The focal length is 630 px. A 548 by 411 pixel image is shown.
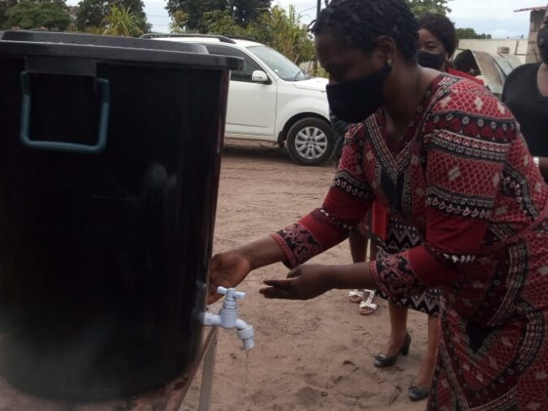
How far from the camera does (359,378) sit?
9.87ft

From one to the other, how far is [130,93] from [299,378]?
83.0 inches

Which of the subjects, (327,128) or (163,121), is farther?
(327,128)

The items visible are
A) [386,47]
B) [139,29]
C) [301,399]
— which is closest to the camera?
[386,47]

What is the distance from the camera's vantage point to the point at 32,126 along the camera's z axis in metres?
1.17

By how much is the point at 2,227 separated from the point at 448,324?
112cm

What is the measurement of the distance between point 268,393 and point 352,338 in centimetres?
73

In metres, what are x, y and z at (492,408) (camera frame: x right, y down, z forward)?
(0.54, 0.50, 1.56)

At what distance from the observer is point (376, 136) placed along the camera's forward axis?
1541 mm

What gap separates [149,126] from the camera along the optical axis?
1208 mm

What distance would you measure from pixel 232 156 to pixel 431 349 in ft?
21.5

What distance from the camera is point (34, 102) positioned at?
1149 mm

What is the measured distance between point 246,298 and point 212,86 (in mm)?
2697

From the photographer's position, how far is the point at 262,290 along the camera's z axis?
1.56 meters

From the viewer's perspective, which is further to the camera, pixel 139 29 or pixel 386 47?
pixel 139 29

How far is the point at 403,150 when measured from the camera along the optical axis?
1439mm

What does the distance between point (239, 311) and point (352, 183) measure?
2.10 meters

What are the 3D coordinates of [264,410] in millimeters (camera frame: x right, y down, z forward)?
(-39, 874, 2701)

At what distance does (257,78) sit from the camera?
795cm

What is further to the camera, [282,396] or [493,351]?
[282,396]

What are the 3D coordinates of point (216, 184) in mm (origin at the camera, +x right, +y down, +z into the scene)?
(-133, -48, 1460)

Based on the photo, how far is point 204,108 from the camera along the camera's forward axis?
1.29 meters

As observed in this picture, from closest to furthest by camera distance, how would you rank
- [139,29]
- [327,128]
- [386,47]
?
[386,47], [327,128], [139,29]
